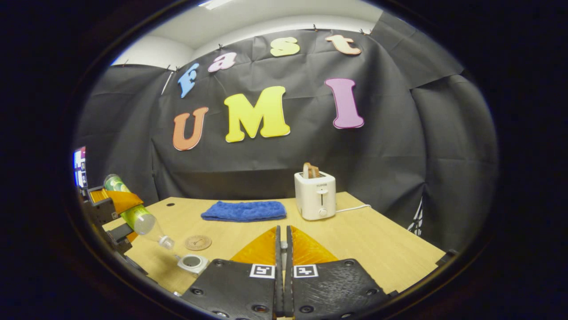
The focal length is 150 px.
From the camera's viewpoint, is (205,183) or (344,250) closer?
(344,250)

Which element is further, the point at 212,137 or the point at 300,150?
the point at 212,137

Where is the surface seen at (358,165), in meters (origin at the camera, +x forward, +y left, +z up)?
(0.621, -0.355, -0.011)

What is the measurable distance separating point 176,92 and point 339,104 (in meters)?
1.212

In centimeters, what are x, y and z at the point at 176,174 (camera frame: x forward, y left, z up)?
(73.5, 70.2, -8.7)

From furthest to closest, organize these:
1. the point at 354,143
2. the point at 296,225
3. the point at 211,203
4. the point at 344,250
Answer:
the point at 211,203 → the point at 354,143 → the point at 296,225 → the point at 344,250

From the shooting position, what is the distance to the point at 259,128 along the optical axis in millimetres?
689

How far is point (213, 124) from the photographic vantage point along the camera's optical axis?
72.0cm

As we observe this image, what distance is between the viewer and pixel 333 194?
1.436 ft

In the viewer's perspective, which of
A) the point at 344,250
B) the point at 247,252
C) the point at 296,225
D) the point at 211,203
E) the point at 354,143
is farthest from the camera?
the point at 211,203

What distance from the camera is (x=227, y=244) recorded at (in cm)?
32.4

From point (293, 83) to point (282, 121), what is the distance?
26.1 centimetres

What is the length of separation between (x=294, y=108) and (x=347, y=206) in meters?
0.557

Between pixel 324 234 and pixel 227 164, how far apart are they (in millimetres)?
585

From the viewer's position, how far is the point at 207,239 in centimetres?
33.4

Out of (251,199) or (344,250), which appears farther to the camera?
(251,199)

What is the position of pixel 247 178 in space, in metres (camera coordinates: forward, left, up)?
(0.696, 0.184, -0.084)

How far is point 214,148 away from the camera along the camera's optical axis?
2.346 feet

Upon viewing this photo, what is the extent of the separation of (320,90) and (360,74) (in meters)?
0.263

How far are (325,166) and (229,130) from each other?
0.542m

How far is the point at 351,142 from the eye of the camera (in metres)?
0.608

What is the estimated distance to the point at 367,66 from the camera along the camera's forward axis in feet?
1.723

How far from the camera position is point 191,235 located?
1.116ft
